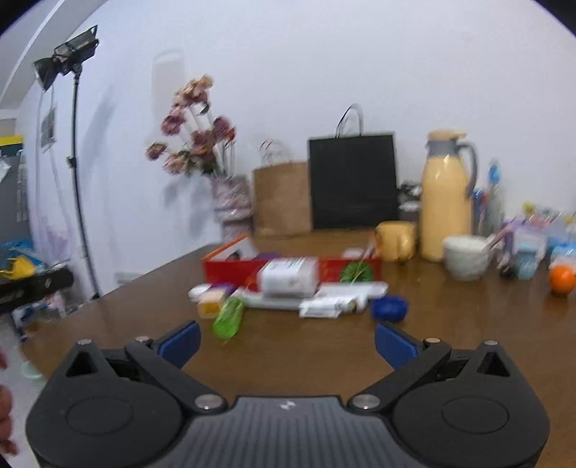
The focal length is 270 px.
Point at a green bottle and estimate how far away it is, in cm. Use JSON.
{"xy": [226, 324], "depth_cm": 34.8}
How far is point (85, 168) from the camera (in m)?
1.18
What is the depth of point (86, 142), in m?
1.13
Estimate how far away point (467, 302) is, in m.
0.36
